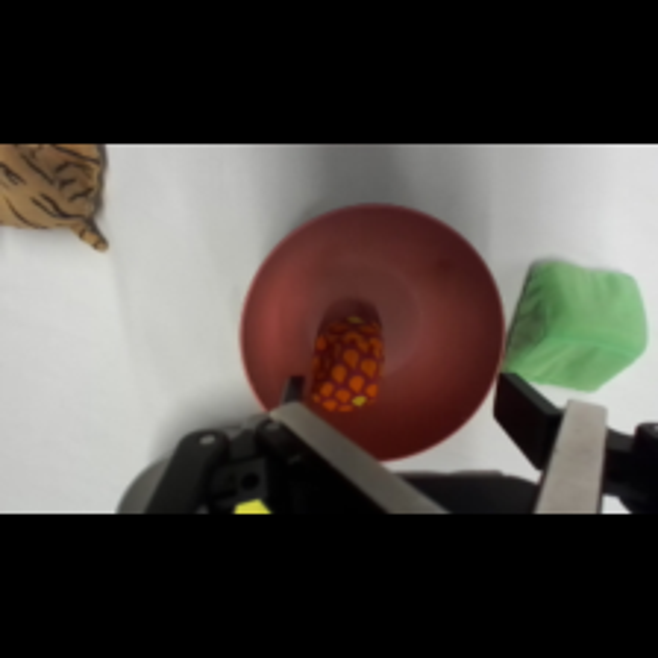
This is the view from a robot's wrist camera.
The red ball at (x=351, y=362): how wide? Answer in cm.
4.9 cm.

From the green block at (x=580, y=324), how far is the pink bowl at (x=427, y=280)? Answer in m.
0.106 m.

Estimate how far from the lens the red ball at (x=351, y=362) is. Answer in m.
0.250 m.

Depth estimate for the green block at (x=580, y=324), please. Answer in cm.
24.1 cm.

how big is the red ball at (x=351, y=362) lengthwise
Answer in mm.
72 mm.

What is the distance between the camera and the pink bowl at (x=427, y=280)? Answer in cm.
26.8 cm.

